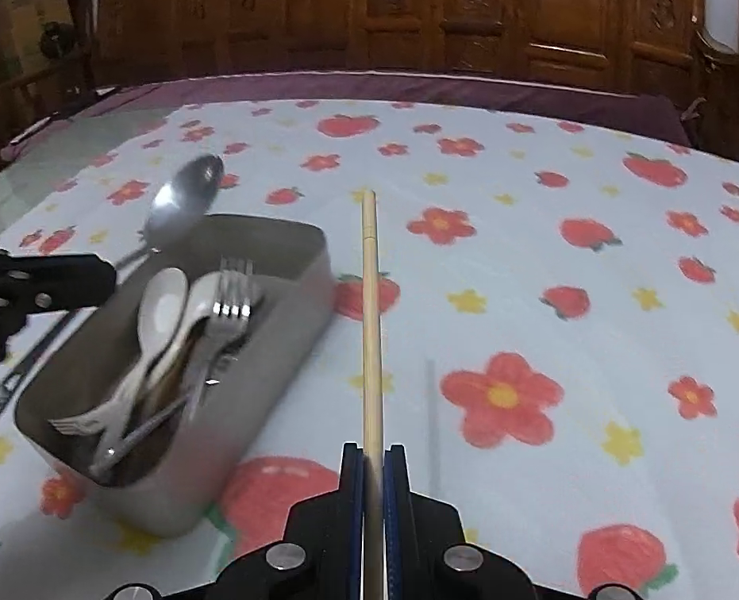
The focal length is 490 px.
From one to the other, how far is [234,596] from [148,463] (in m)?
0.216

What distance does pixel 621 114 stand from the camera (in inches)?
35.92

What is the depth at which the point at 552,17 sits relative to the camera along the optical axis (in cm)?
102.0

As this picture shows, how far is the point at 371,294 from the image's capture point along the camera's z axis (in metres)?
0.159

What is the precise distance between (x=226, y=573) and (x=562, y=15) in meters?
1.307

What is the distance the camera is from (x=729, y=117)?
24.97 inches

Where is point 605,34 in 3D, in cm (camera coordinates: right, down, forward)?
(57.3, -66.8, 97.8)

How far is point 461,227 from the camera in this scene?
1.314ft

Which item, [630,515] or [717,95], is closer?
[630,515]

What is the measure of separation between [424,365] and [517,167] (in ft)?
0.947

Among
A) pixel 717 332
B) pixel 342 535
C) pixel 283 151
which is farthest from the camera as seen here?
pixel 283 151

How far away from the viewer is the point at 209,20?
139.5 centimetres

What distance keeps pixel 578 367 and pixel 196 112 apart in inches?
28.86

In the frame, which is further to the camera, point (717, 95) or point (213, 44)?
point (213, 44)

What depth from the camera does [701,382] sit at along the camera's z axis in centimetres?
25.6

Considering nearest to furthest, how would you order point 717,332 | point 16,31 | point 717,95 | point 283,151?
point 717,332, point 283,151, point 717,95, point 16,31

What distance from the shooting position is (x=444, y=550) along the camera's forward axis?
0.080m

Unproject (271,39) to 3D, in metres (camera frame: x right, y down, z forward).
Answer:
(-0.300, -0.815, 1.347)

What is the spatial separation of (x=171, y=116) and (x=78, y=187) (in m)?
0.253

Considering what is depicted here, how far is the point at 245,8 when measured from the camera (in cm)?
133.2

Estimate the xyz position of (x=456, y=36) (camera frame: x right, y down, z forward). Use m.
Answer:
(0.225, -0.698, 1.140)

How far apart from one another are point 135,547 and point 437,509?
0.198 metres

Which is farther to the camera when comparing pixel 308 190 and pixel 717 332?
pixel 308 190
